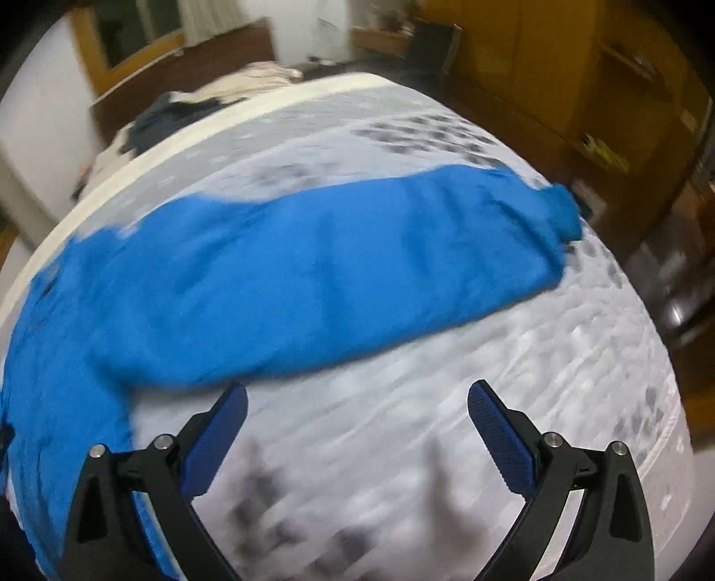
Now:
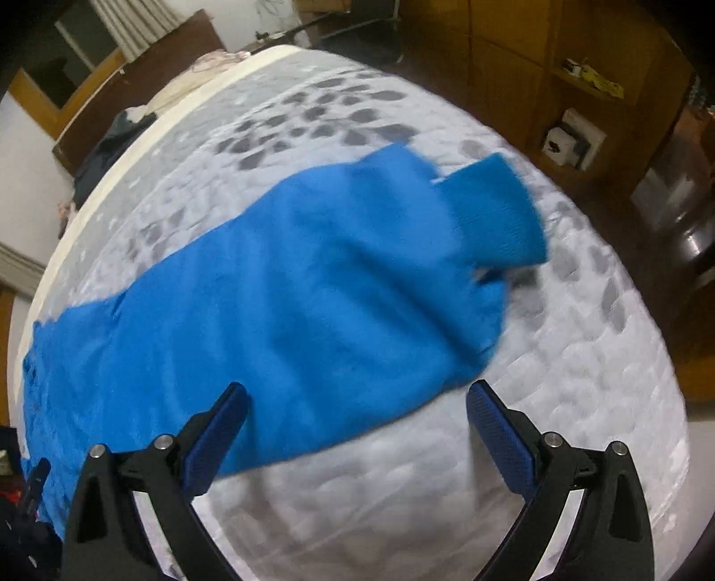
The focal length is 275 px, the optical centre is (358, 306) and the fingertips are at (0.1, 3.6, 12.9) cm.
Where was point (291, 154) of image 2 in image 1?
[432, 155]
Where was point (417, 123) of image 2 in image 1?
[505, 161]
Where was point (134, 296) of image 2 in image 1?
[286, 206]
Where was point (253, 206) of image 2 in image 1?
[417, 174]
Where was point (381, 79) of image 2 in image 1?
[475, 127]
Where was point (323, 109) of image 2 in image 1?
[443, 134]
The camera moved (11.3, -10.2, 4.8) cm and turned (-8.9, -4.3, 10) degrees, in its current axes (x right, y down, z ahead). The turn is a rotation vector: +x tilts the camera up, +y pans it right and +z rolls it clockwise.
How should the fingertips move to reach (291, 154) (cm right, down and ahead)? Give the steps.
Same point in image 1: (432, 155)
Lens distortion: too large to triangulate
Depth ~ 17.6 cm
Right of the camera ~ -4.9 cm
Down from the camera ~ -11.2 cm
From the fingertips = (right, down, depth) - fingertips = (-4.9, -11.2, 17.6) - (0.1, 3.6, 12.9) = (-5.0, -14.8, 4.7) cm
Would closing now pinch that exact spot? no
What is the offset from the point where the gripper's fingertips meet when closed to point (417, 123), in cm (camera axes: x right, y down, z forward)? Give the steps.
Same point in image 1: (505, 161)
Lens distortion: too large to triangulate
Depth ~ 16.4 cm
Right of the camera ~ 4.3 cm
Down from the camera ~ -13.3 cm
From the fingertips = (right, down, depth) - fingertips = (4.3, -13.3, 16.4) - (0.1, 3.6, 12.9) = (4.2, -16.9, 3.5) cm
Would closing now pinch that exact spot? no
